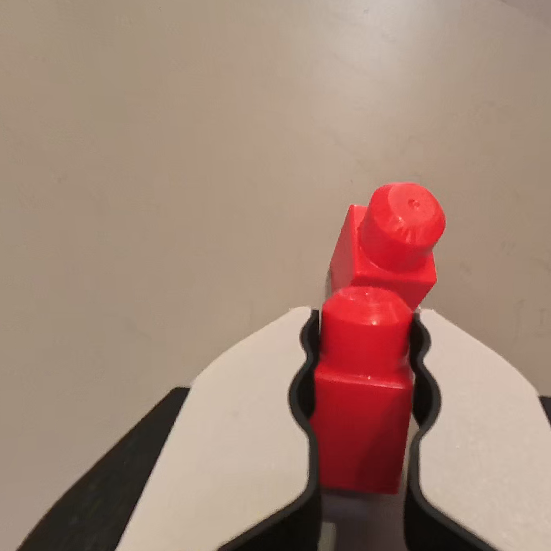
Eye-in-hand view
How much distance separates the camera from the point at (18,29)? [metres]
Depth: 0.254 m.
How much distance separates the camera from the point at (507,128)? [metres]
Depth: 0.270 m.
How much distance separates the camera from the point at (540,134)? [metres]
Depth: 0.271 m.
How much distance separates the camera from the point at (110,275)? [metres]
Depth: 0.188 m.
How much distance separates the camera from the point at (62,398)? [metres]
Depth: 0.161 m.
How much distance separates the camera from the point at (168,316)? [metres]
Depth: 0.181 m.
